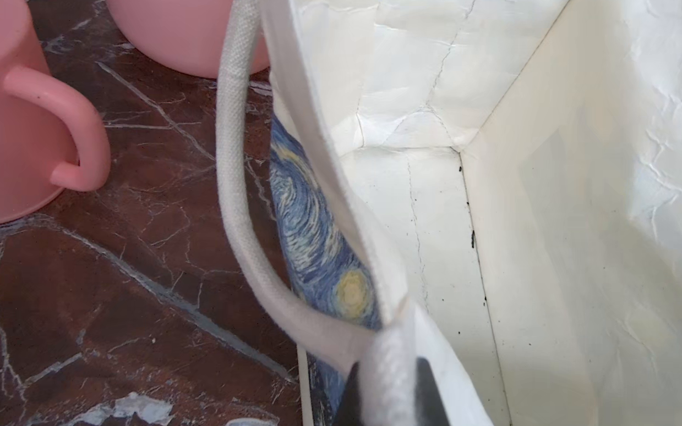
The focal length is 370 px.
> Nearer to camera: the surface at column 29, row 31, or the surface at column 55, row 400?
surface at column 29, row 31
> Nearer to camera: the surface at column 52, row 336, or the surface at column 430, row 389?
surface at column 430, row 389
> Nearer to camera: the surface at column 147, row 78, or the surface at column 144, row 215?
surface at column 144, row 215
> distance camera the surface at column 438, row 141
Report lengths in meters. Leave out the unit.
0.34
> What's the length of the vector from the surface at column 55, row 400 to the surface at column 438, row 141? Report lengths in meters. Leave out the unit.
0.32
